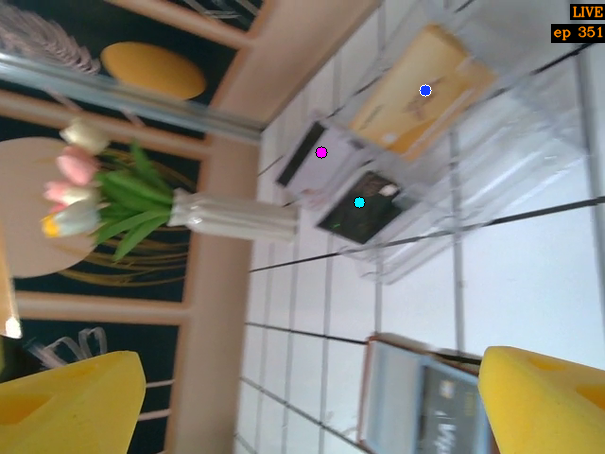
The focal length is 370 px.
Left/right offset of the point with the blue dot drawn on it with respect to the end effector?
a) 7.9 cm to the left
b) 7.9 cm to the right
b
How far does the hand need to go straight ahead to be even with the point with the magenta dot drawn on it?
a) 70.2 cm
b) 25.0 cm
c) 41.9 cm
b
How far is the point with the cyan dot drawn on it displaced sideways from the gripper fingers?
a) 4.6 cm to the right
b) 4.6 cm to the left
a
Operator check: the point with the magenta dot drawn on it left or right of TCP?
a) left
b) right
b
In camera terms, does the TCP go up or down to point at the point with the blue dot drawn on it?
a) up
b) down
a
